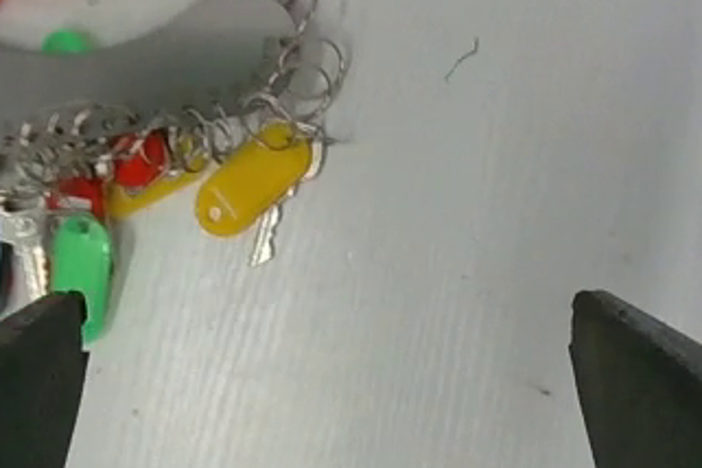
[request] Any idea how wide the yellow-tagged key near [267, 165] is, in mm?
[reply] 22
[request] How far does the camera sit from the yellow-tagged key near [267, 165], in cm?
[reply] 29.3
